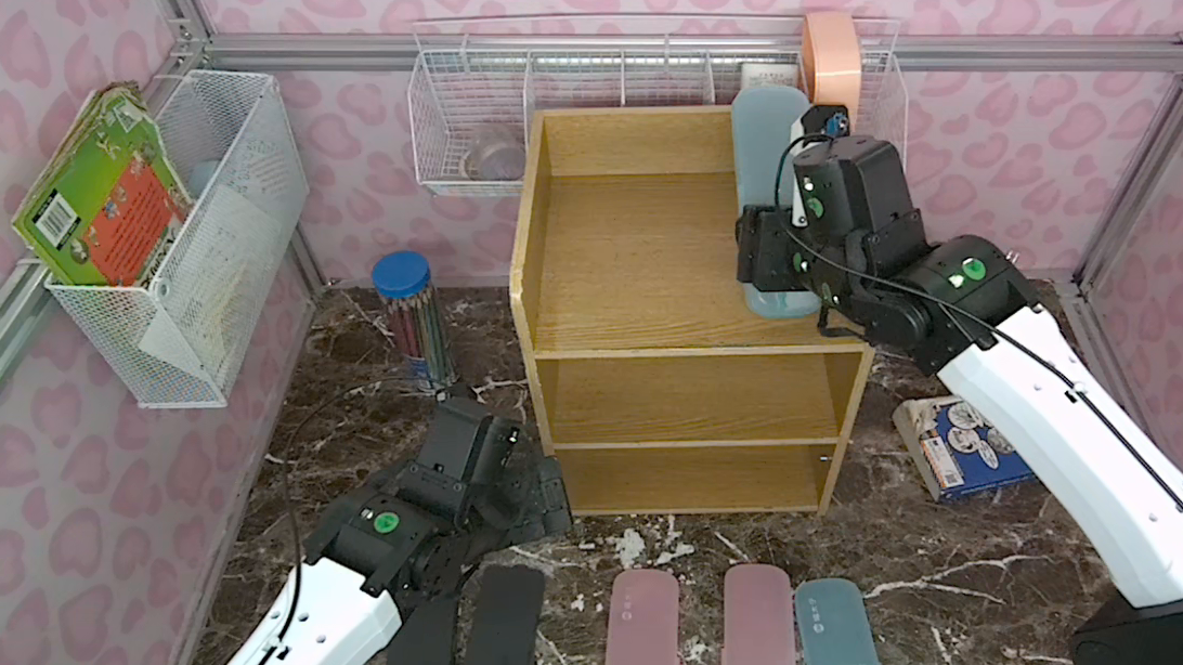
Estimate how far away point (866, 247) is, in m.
0.530
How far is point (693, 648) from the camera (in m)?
0.879
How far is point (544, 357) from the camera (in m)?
0.737
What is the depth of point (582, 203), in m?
0.862
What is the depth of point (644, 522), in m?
0.981
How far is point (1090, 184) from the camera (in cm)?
115.1
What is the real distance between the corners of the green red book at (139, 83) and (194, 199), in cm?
13.0
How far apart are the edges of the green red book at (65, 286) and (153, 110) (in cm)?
18.8
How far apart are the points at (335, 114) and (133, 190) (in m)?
0.340
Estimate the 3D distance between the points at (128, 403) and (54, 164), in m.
0.261
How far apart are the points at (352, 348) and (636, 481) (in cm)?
48.2
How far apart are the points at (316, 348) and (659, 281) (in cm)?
62.8
